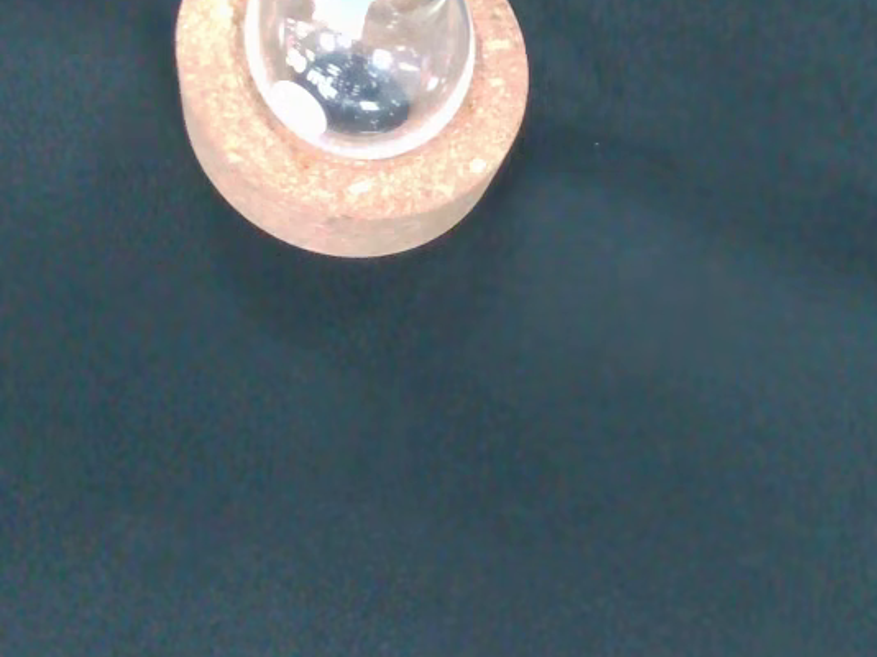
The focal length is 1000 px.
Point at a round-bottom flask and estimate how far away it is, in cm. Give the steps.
Position in the image: (358, 40)
Edge pixels: (247, 55), (475, 55)
Apparent span = 475 − 247 = 228 px
Actual span ≈ 5.0 cm
Depth = focal length × actual span / apparent span = 1000 × 5.0 / 228 = 21.9 cm
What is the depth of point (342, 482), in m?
0.232
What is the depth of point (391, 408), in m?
0.239
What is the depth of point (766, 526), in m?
0.258
